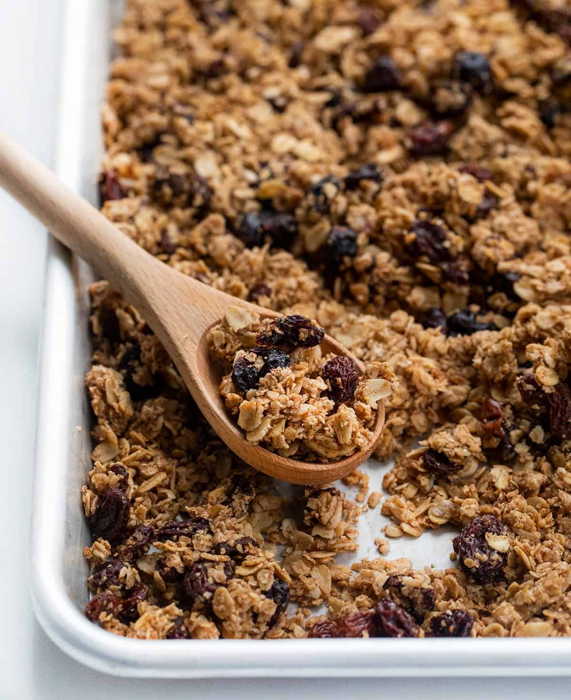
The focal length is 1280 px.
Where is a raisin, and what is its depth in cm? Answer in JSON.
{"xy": [480, 549], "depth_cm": 32.3}
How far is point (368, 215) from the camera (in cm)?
37.6
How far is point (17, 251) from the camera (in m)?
0.379
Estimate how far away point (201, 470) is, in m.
0.342
